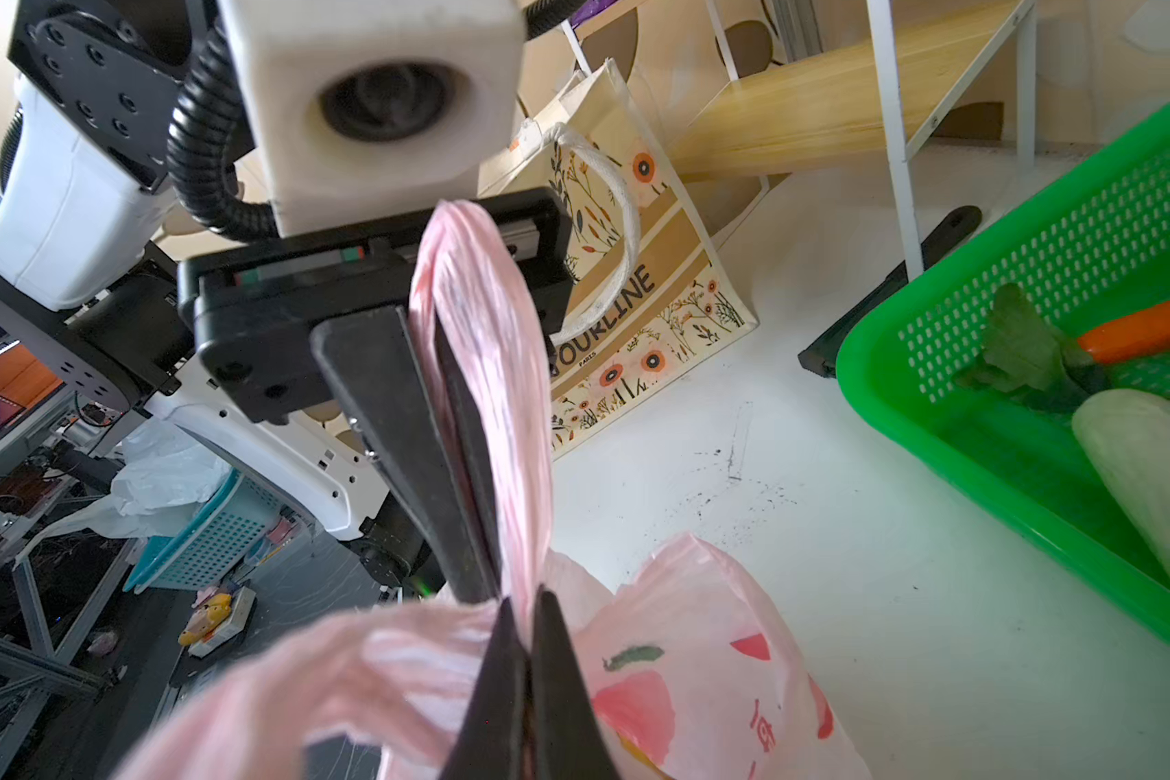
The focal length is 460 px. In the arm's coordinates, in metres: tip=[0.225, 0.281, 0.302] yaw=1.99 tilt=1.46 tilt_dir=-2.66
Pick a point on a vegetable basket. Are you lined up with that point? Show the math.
Vegetable basket: pixel (893, 358)
Spot straight below the gripper: (523, 620)
Gap right in the picture ≈ 0.180 m
Gap up in the picture ≈ 0.221 m
Picture right, in the arm's axes = (cos(yaw), sin(yaw)) = (cos(1.99), sin(1.99)) = (-0.407, 0.913)
Picture up, in the arm's axes = (-sin(yaw), cos(yaw)) = (-0.913, -0.407)
Move = gap right × picture right + gap up × picture up = 0.180 × (-0.407, 0.913) + 0.221 × (-0.913, -0.407) = (-0.275, 0.074) m
New position = tip + move = (0.225, 0.281) + (-0.275, 0.074) = (-0.050, 0.355) m
Distance to move = √((-0.275)² + 0.074²) = 0.285 m
Lined up (within 0.02 m)? 0.285 ≥ 0.02, so no
